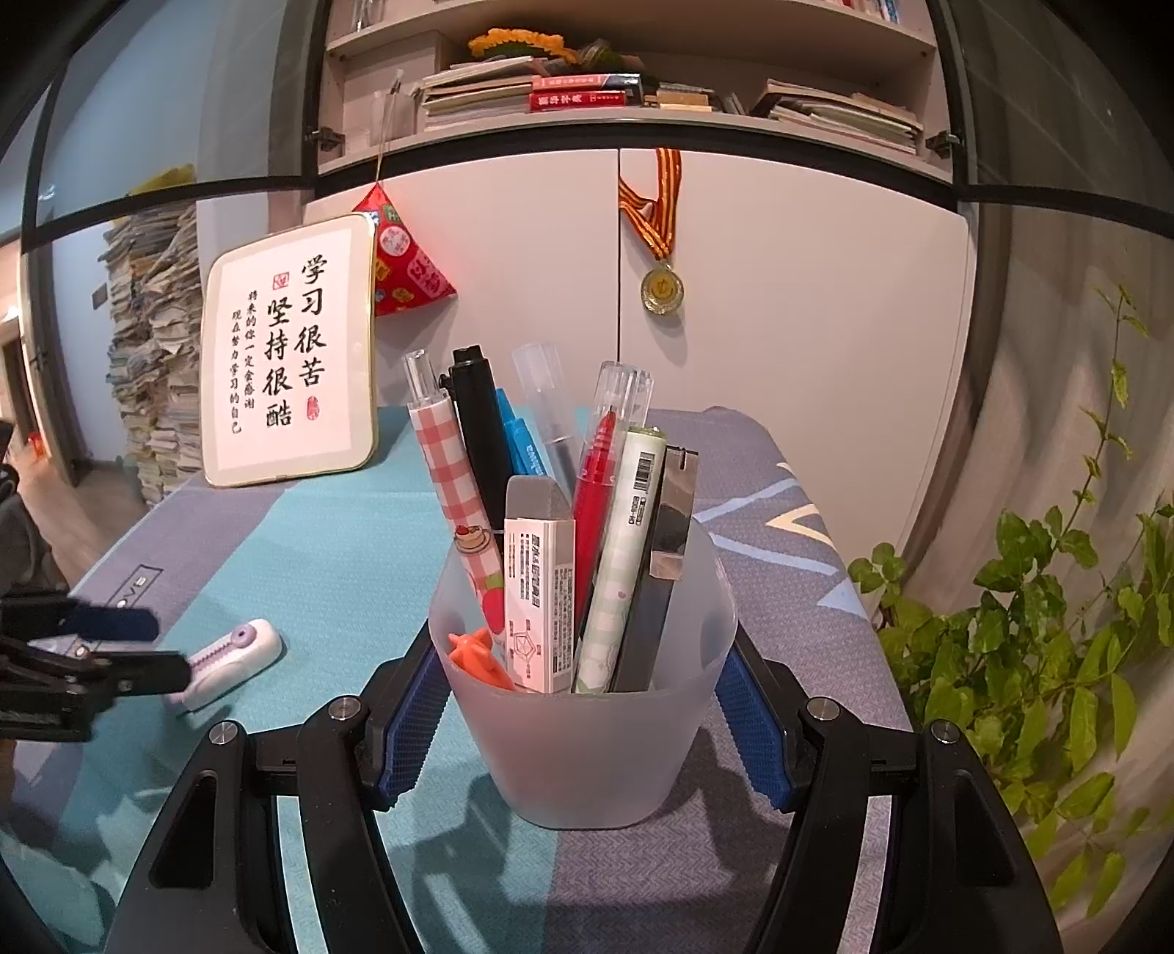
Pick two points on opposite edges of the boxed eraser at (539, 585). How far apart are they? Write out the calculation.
Real size ≈ 1.7 cm
Endpoints: (504, 585), (573, 585)
Apparent size = 573 - 504 = 69 px
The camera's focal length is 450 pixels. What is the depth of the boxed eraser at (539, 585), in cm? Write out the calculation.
Distance = focal length × real size / apparent size = 450 × 1.7 / 69 = 11.1 cm
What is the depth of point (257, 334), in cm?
31.6
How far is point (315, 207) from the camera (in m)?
0.524
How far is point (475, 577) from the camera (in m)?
0.111
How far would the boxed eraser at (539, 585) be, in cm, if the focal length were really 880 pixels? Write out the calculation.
Distance = focal length × real size / apparent size = 880 × 1.7 / 69 = 21.7 cm
